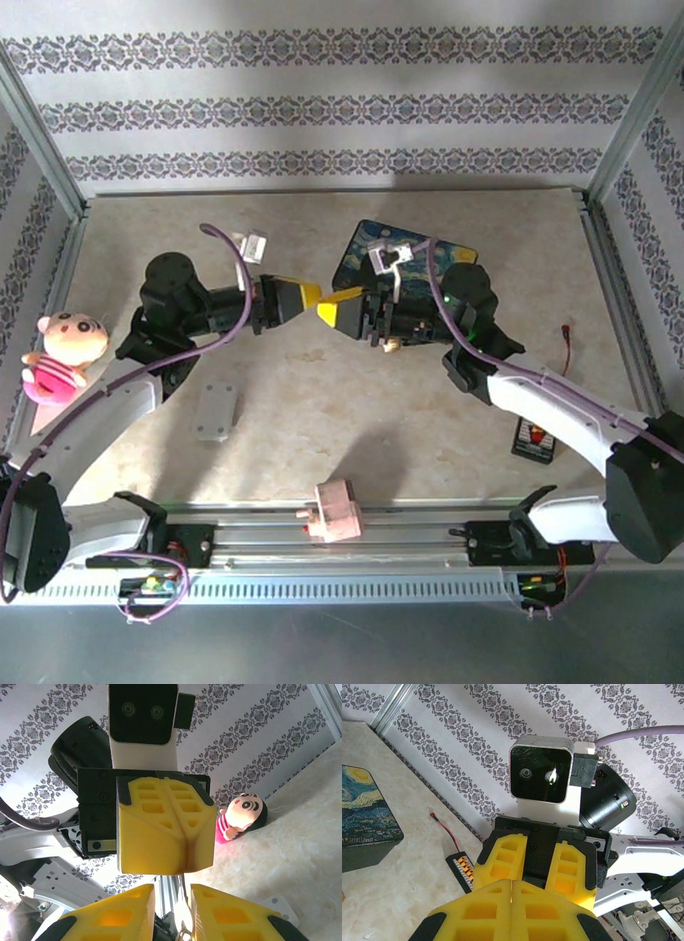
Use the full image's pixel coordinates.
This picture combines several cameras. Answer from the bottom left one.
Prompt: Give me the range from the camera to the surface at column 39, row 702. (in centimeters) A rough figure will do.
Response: 56 centimeters

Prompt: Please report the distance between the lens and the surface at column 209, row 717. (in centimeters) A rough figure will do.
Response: 63 centimeters

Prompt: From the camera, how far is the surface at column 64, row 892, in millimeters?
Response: 393 millimeters

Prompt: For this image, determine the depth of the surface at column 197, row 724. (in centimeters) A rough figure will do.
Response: 63 centimeters

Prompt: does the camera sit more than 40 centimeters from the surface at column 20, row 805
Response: yes

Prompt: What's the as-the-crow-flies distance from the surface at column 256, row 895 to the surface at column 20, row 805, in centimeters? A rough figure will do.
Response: 70 centimeters

